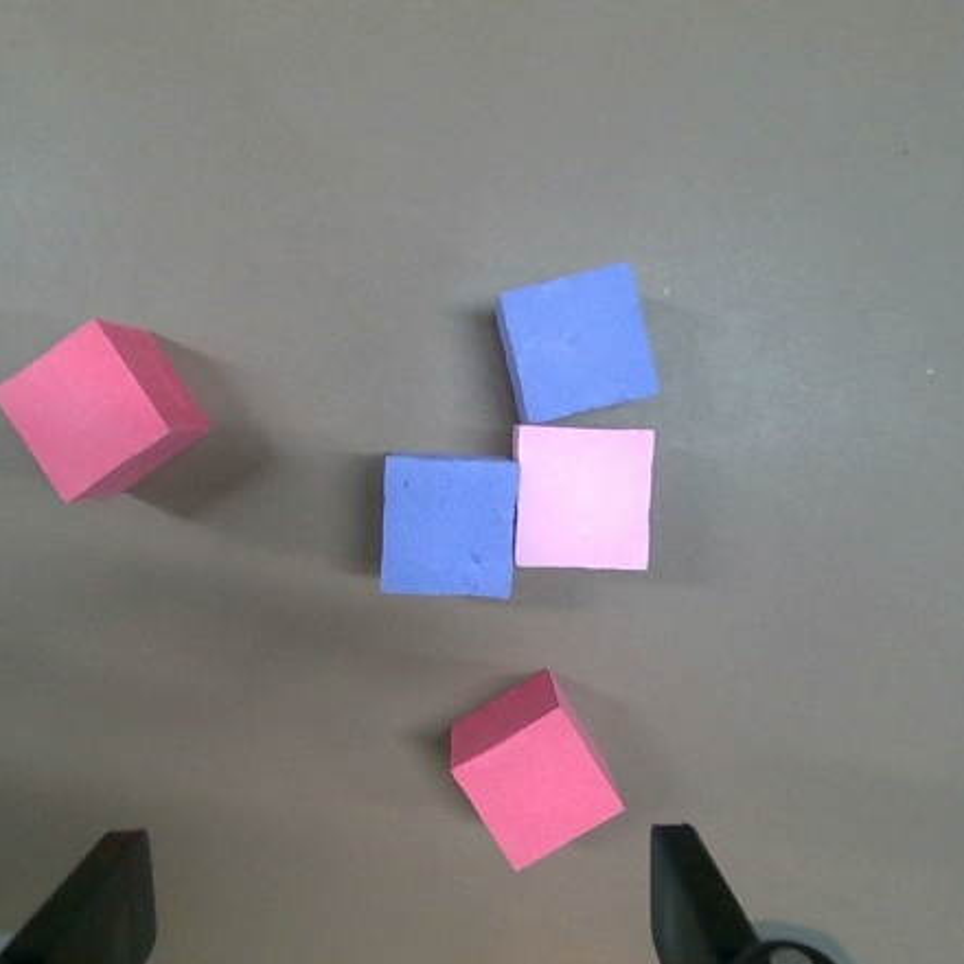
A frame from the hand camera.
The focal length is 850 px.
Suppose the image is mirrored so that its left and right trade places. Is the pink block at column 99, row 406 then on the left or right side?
right
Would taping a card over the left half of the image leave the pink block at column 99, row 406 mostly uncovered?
no
